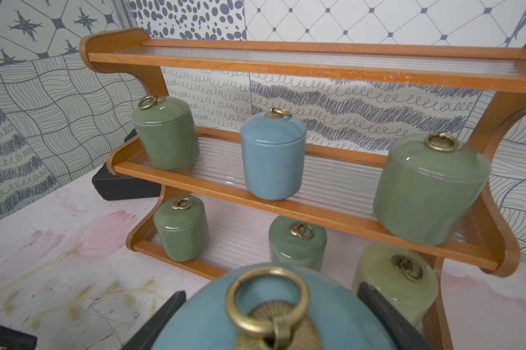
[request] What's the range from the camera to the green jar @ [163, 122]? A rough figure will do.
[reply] Close to 27 centimeters.
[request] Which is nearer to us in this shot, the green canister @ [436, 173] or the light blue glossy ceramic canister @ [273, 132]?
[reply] Going with the green canister.
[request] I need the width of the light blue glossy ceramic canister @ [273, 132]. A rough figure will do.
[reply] Probably around 7 centimeters.
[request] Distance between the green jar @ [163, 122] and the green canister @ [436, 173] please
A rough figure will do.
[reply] Best guess: 29 centimeters.
